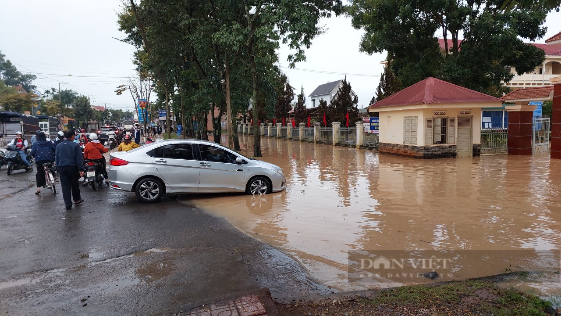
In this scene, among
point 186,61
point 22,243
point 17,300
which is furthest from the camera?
point 186,61

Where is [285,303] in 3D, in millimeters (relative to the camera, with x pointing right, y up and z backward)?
(57, -1508, -3945)

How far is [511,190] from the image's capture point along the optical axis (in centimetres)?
1039

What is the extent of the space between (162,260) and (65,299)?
1357mm

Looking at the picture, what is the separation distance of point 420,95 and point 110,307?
17.6 metres

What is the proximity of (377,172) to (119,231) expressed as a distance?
32.5 feet

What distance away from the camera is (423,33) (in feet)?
85.1

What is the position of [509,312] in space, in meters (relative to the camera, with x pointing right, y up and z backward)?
(2.15, -1.45, -3.54)

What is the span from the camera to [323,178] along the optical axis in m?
12.9

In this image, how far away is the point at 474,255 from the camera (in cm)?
543

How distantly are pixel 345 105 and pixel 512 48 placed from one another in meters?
13.3

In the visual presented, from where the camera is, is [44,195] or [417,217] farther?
[44,195]

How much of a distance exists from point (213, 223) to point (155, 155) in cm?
277

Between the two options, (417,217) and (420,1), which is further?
(420,1)

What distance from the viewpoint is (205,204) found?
895 cm

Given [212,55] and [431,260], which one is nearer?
[431,260]

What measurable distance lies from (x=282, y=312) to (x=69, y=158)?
6.83 meters

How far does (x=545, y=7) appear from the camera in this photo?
4.81 m

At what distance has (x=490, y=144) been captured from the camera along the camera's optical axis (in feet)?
66.4

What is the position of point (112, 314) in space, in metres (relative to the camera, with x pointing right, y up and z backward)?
(-1.66, -1.55, -3.75)

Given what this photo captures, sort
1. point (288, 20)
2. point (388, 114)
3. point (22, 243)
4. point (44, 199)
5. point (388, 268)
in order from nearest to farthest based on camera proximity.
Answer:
point (388, 268)
point (22, 243)
point (44, 199)
point (288, 20)
point (388, 114)

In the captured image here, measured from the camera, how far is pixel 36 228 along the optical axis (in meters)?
6.99

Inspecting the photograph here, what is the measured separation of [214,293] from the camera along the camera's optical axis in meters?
4.16
